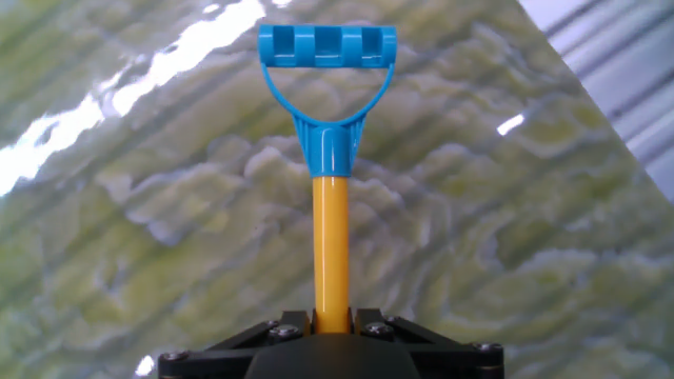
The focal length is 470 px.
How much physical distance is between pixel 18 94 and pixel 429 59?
0.319 m

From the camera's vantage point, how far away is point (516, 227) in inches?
13.75

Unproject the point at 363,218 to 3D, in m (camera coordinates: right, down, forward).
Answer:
(0.018, 0.025, 0.355)

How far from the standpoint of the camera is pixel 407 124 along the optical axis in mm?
357

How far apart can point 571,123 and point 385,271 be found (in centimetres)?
17.4

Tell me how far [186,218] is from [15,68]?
18.1 cm

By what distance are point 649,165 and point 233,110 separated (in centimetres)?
31.2

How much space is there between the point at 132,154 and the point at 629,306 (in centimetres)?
38.4

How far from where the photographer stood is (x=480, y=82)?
0.357 m

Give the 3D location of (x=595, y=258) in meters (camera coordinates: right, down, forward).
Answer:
(0.185, 0.053, 0.346)

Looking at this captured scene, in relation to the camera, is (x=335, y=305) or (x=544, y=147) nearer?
(x=335, y=305)

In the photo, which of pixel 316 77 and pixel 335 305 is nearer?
pixel 335 305

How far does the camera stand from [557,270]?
34.7 centimetres

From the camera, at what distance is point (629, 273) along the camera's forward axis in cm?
34.4

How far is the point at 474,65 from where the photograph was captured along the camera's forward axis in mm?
358

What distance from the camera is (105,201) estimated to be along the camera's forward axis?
1.194 ft

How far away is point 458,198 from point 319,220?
214mm

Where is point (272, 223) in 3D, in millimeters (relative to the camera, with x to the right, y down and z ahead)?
(-51, 29, 358)

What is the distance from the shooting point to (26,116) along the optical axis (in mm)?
371

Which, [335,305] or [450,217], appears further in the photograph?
[450,217]

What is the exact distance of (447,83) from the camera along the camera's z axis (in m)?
0.358
